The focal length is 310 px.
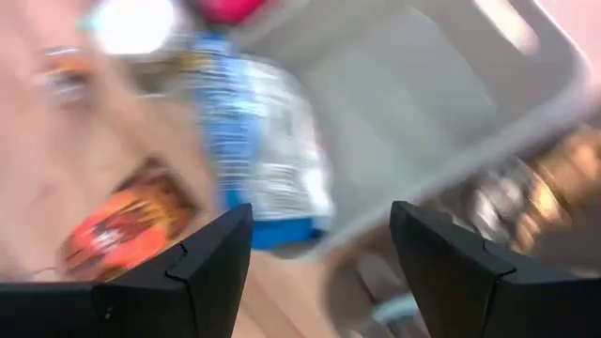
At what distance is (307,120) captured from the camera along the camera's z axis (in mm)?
200

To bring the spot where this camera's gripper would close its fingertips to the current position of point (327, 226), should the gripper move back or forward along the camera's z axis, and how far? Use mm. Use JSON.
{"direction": "forward", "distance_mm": 69}

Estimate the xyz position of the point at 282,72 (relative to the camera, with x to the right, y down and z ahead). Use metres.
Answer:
(-0.010, -0.061, 0.198)

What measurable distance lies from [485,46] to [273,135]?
0.17 metres

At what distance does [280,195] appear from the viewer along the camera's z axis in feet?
0.51

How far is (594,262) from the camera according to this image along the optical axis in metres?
0.20

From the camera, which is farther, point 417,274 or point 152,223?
point 152,223

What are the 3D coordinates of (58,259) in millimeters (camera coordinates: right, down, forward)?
(-242, 95, 306)

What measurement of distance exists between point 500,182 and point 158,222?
27.6cm

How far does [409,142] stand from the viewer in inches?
9.25

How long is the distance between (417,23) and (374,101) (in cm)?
7.3

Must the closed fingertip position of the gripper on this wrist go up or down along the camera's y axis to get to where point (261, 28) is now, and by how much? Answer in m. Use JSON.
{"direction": "up", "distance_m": 0.107}

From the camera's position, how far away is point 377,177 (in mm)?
239

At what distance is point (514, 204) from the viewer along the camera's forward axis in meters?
0.19

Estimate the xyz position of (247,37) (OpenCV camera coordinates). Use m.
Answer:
(-0.032, -0.083, 0.195)

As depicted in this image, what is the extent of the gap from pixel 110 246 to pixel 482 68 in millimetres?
333

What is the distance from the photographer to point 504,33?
0.18 meters

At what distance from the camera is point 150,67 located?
188 millimetres

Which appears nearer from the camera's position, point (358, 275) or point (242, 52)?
point (242, 52)

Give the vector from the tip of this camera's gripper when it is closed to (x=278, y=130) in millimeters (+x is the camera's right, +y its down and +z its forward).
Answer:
(-21, -38, 61)

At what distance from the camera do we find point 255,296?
0.25 metres

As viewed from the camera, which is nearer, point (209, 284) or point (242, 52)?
point (209, 284)

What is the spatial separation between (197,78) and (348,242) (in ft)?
0.53

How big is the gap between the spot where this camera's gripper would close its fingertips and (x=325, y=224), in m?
0.07

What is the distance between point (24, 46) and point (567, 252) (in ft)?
1.83

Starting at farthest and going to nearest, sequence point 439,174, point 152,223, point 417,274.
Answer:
point 152,223
point 439,174
point 417,274

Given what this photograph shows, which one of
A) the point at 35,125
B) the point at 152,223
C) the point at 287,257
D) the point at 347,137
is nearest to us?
the point at 287,257
